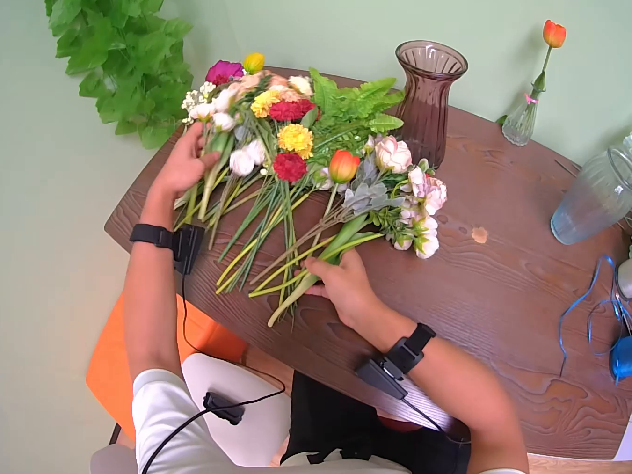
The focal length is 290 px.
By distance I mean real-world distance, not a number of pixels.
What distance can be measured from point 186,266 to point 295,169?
20.0cm

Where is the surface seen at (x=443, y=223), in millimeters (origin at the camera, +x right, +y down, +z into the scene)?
(201, -20, 423)

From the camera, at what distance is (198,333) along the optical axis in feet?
2.440

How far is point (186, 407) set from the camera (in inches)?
9.05

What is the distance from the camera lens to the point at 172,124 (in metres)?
0.651

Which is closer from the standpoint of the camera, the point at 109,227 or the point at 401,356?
the point at 401,356

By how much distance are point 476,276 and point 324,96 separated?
0.353m

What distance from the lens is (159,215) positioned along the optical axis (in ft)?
1.093

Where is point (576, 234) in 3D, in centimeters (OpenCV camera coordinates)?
(45.5, -0.2, 35.0)

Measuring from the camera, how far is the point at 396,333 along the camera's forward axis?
306 millimetres

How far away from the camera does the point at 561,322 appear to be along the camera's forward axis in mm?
317

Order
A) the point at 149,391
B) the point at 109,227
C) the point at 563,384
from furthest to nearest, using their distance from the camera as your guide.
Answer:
1. the point at 109,227
2. the point at 563,384
3. the point at 149,391

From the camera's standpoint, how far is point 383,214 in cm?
36.3

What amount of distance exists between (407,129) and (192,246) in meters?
0.350

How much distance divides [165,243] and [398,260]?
0.326 metres

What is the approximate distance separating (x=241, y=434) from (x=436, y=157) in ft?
2.394

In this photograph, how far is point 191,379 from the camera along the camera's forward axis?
24.68 inches

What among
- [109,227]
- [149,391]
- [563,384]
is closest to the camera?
[149,391]

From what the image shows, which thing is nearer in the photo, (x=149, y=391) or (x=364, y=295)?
(x=149, y=391)

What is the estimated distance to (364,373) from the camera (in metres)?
0.323

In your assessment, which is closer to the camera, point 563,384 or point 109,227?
point 563,384

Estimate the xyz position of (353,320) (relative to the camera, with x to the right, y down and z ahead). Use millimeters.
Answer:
(44, 98, 328)

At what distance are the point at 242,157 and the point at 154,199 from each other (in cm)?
13.4
